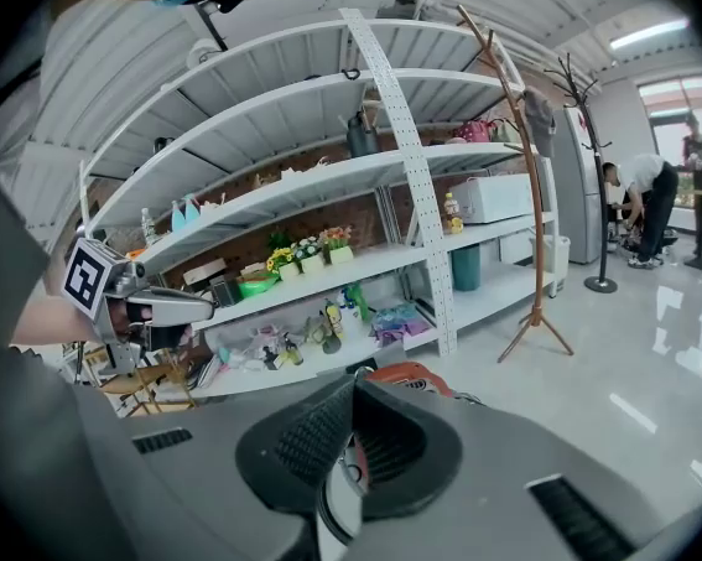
Depth reading at point (353, 138)? -> 27.6 in
Depth reading at point (443, 164)? -> 40.2 in
Depth reading at point (282, 208)? -> 45.4 in
Depth reading at point (385, 162)? -> 26.7 in
Depth reading at point (407, 322)? -> 37.4 in
Depth reading at point (409, 289)? -> 56.0 in
What depth does the camera see point (426, 300) at? -> 48.1 in
